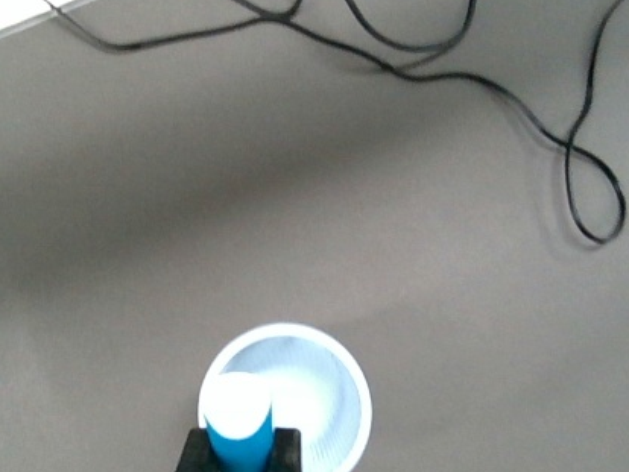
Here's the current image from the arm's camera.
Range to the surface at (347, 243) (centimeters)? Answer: The camera is 41.4 centimeters from the surface at (347, 243).
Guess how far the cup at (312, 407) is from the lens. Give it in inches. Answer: Roughly 15.3 inches from the viewpoint.
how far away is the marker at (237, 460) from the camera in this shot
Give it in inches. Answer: That's 5.4 inches.
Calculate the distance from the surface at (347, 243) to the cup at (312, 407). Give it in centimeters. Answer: The distance is about 11.5 centimeters.
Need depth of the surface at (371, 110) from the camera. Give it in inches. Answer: About 17.0 inches.
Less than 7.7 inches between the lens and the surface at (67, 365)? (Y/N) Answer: N.
